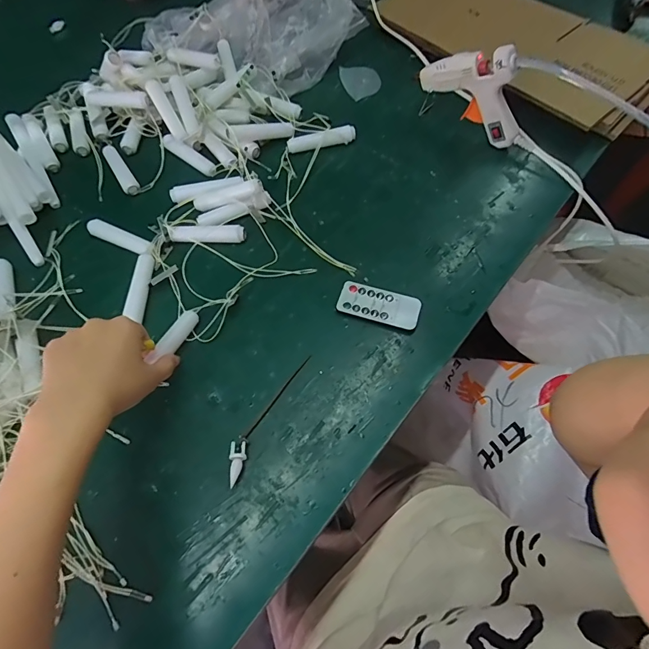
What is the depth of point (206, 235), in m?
0.445
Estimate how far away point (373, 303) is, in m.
0.408
